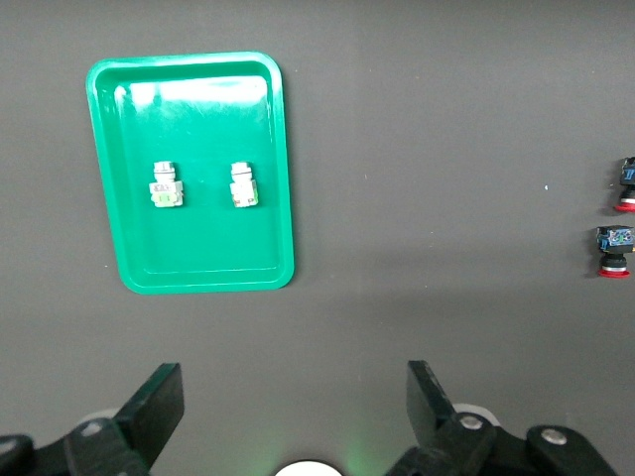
Say how far the spot at [574, 111] is from the green tray at [198, 258].
Answer:
58.8 centimetres
How much distance separates the camera from the spot at [461, 261]?
Answer:
59.1 centimetres
How far do you reckon the spot at [173, 337] is from the spot at [461, 261]?
Answer:
47.9 centimetres
Distance between the spot at [235, 418] and the spot at [446, 225] please
Answer:
48.2 centimetres
